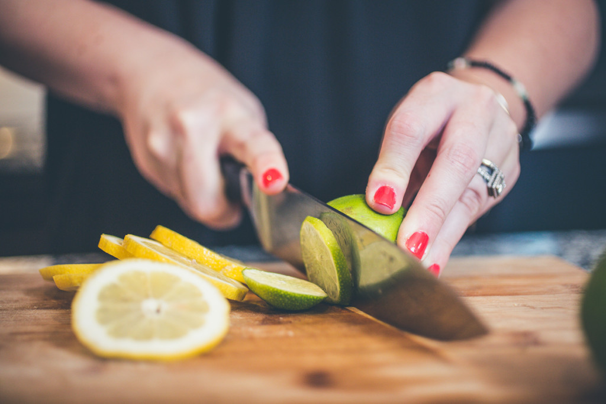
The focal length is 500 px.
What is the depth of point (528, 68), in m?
0.348
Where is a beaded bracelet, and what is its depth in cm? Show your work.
Location: (515, 86)
Edge pixels: (462, 57), (534, 127)
Size in pixels = √((534 - 462)² + (127 - 57)²) = 100 px
Physical size ≈ 6.9 cm
Distance = focal length · physical size / size in pixels = 500 · 6.9 / 100 = 34.5 cm
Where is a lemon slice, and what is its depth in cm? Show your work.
Location: (148, 312)
Edge pixels: (71, 307), (228, 316)
Size in pixels = √((228 - 71)² + (316 - 307)²) = 157 px
Physical size ≈ 6.5 cm
Distance = focal length · physical size / size in pixels = 500 · 6.5 / 157 = 20.7 cm
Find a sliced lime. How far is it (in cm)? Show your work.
Location: (325, 261)
Edge pixels: (306, 217), (344, 304)
Size in pixels = √((344 - 306)² + (304 - 217)²) = 95 px
Physical size ≈ 4.9 cm
Distance = focal length · physical size / size in pixels = 500 · 4.9 / 95 = 25.8 cm
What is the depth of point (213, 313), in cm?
21.1
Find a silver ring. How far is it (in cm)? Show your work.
Location: (492, 177)
Edge pixels: (483, 158), (500, 194)
Size in pixels = √((500 - 483)² + (194 - 158)²) = 40 px
Physical size ≈ 2.4 cm
Distance = focal length · physical size / size in pixels = 500 · 2.4 / 40 = 30.0 cm
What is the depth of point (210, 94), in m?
0.321
